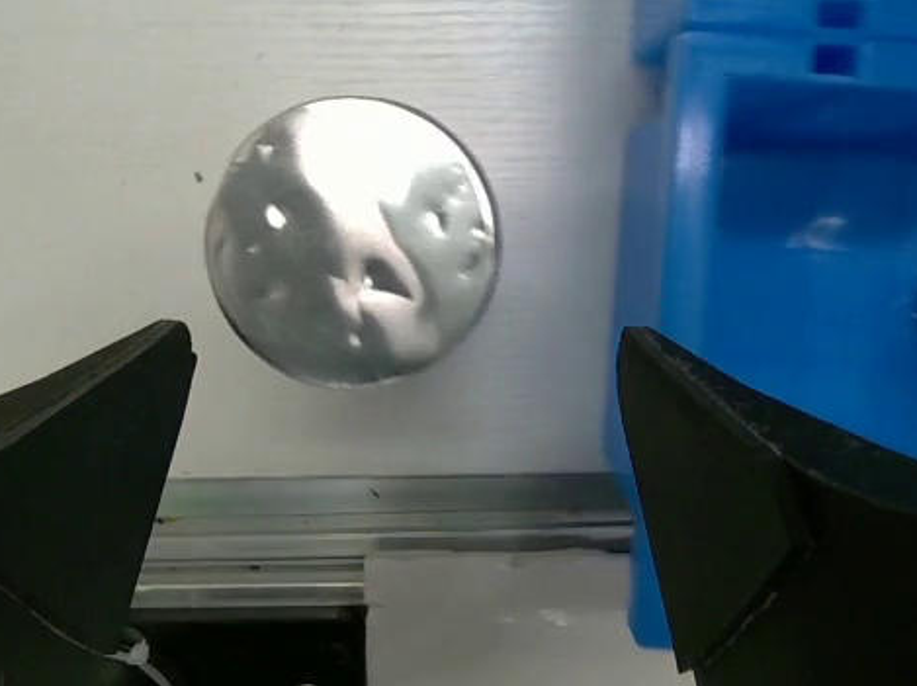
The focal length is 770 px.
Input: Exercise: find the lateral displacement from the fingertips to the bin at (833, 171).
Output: Around 157 mm right.
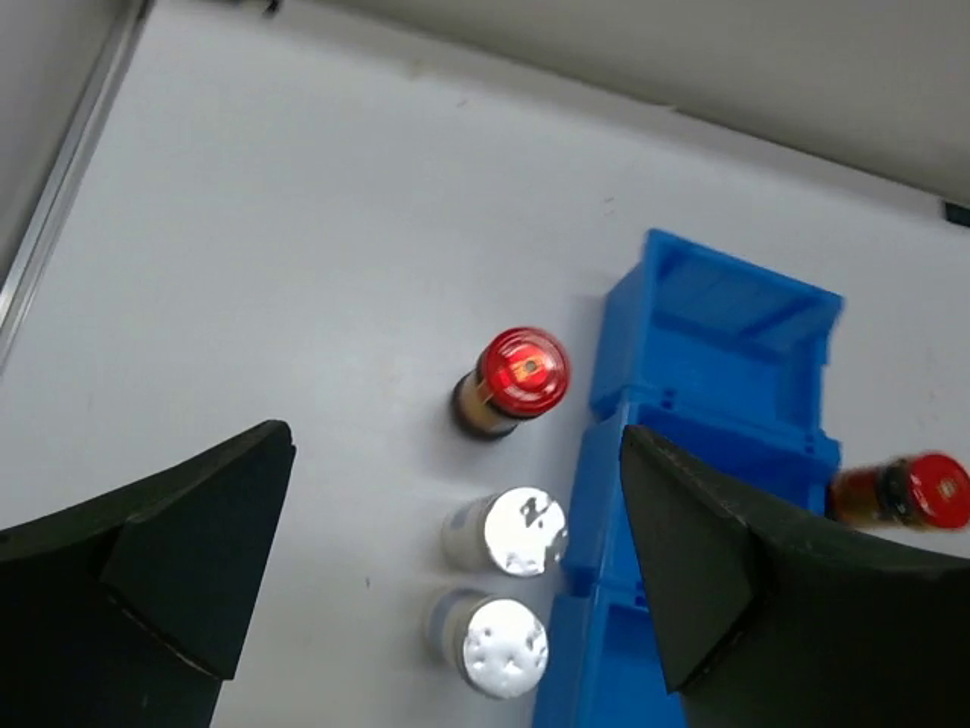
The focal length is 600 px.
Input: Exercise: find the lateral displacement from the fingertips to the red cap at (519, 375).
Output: Around 36 mm right.
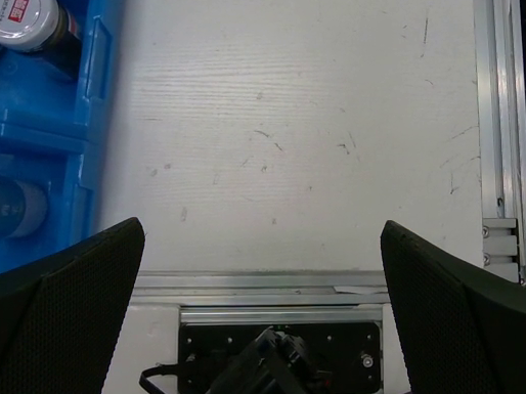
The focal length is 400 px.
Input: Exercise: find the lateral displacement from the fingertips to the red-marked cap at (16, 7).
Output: Around 206 mm left.
